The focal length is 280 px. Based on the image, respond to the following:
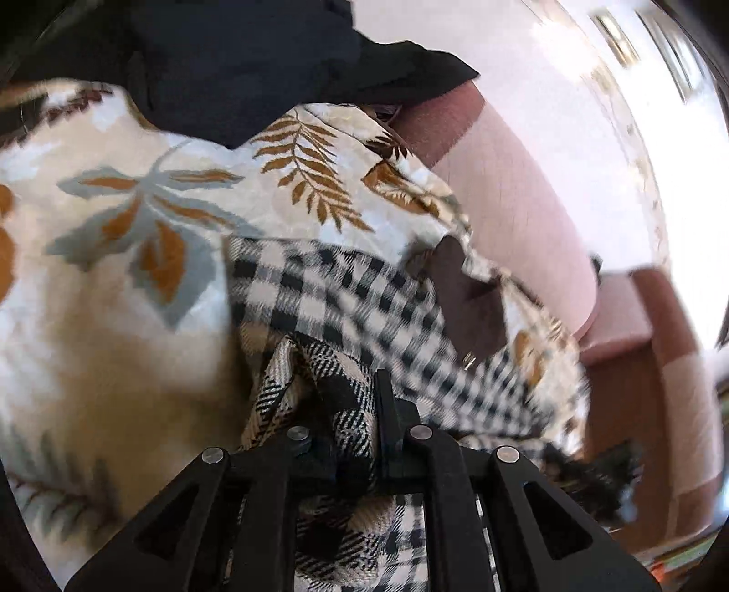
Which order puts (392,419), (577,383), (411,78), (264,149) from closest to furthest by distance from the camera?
(392,419)
(264,149)
(411,78)
(577,383)

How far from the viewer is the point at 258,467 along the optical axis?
0.07 metres

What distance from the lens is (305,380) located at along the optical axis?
0.11 meters

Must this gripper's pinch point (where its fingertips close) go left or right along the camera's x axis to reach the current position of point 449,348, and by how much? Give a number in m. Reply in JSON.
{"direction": "right", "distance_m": 0.090}

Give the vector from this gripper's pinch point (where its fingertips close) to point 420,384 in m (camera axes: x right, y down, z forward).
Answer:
(0.051, 0.034, 0.105)

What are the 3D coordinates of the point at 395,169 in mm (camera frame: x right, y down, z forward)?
(47, -192, 360)

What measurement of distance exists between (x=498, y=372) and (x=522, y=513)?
1.072 feet

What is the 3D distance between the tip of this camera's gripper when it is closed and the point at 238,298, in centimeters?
7.9

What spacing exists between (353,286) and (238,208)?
0.11 metres

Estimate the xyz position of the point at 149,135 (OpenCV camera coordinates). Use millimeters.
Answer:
(-175, -141, 148)

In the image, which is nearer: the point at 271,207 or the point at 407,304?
the point at 271,207

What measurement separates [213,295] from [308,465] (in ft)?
0.35

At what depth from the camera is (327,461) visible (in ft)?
0.23

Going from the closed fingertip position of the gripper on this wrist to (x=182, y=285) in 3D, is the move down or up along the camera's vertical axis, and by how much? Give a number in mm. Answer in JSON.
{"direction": "up", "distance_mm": 46}

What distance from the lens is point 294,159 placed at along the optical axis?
23.7 centimetres

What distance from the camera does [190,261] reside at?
0.451 feet

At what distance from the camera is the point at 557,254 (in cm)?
52.9

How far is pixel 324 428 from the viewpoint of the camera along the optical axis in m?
0.09

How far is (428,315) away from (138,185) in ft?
0.91

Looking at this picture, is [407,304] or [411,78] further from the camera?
[411,78]

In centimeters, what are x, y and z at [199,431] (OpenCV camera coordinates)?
(-7.4, 5.8, 10.3)

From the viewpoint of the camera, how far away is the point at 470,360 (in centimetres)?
29.9

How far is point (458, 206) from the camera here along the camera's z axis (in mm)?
455

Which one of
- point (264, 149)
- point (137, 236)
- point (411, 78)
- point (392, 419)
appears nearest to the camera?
point (392, 419)

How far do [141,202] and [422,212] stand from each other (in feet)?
1.21

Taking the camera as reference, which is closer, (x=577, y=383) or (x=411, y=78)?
(x=411, y=78)

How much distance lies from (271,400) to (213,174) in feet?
0.57
